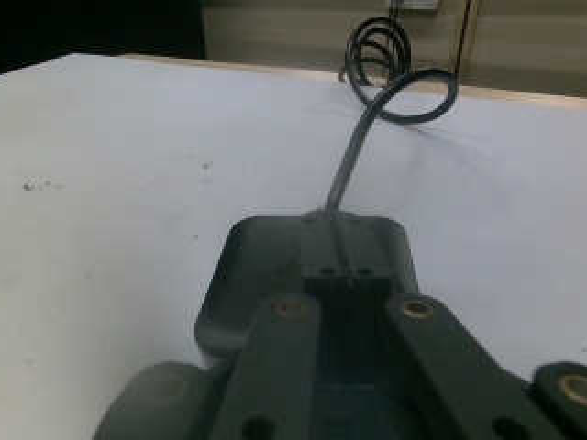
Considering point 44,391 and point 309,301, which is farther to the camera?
point 44,391

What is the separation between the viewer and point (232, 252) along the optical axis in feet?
0.362

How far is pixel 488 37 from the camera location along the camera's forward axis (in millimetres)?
1297

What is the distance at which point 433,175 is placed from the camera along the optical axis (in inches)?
10.54

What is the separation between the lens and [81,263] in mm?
215

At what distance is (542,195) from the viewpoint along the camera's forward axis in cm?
24.2

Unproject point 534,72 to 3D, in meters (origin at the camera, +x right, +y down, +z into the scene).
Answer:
(0.784, -0.480, 1.287)

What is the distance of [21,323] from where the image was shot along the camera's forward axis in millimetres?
183

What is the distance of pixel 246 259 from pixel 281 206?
14.4 centimetres

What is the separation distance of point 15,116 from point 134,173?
0.218 metres

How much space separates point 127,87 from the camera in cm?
47.0

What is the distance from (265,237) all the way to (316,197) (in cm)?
13.9

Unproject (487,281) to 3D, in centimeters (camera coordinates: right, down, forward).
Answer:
(9.2, 2.9, 18.8)

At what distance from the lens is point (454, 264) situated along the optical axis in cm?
19.8

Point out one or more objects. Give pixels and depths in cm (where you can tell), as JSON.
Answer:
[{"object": "cable", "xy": [349, 165]}, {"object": "adapter", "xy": [230, 275], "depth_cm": 9.8}]

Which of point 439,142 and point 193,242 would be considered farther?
point 439,142

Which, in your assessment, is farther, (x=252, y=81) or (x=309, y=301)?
(x=252, y=81)

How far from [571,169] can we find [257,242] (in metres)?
0.249
